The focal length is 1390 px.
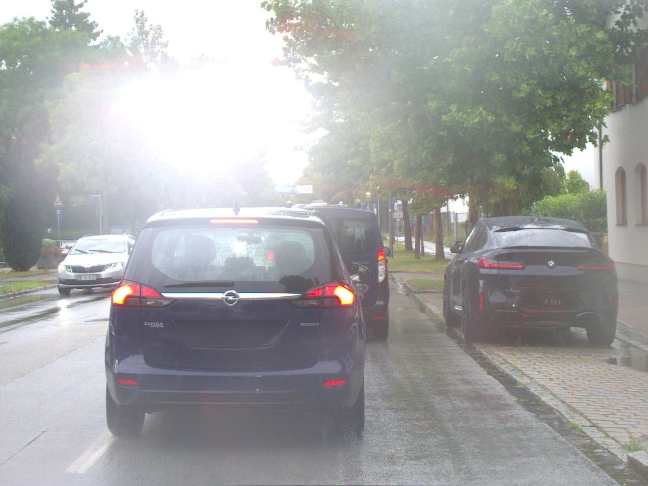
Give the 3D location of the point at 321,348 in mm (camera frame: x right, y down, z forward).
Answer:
(-17, 675, 8955)

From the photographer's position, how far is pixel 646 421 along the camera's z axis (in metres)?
11.0

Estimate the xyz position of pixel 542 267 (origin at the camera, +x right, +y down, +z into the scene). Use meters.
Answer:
(2.67, 0.30, 16.95)

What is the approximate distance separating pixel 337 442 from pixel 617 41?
73.5 feet

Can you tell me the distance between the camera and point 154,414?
353 inches

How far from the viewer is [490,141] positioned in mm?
28593

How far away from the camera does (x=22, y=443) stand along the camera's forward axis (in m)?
9.73

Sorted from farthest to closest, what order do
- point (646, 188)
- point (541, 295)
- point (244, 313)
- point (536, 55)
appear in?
point (646, 188)
point (536, 55)
point (541, 295)
point (244, 313)

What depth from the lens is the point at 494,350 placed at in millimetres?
17017

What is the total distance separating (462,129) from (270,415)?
23.2 m

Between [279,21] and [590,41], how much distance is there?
6893 mm

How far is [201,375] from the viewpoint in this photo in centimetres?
896

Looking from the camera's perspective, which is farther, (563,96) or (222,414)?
(563,96)

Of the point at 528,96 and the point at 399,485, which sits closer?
the point at 399,485

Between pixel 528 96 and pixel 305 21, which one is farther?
pixel 305 21

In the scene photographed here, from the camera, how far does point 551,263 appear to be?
17.0 m

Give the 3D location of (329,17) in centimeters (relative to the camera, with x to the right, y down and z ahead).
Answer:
(12, -461, 2854)

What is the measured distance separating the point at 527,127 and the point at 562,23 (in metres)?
2.20

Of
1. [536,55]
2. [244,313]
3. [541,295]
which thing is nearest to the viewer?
[244,313]

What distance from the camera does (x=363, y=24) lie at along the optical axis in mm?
32416

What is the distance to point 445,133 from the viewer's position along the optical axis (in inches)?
1171

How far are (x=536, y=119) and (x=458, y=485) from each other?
21.2m

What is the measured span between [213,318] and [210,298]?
142 millimetres
